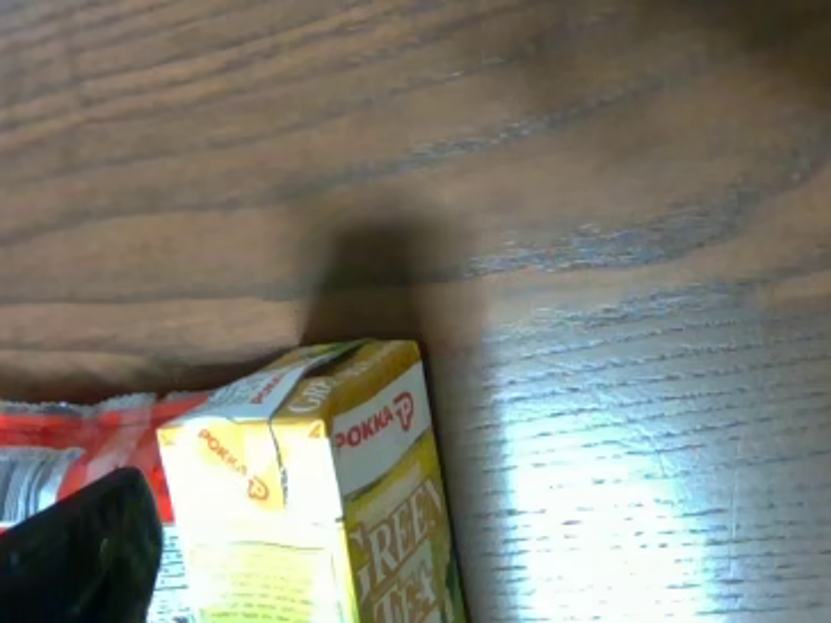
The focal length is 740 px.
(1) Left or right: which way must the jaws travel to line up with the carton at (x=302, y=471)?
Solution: left
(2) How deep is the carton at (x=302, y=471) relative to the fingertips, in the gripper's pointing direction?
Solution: 3.9cm
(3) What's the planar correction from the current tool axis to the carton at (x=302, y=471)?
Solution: left 4.0cm, down 2.6cm
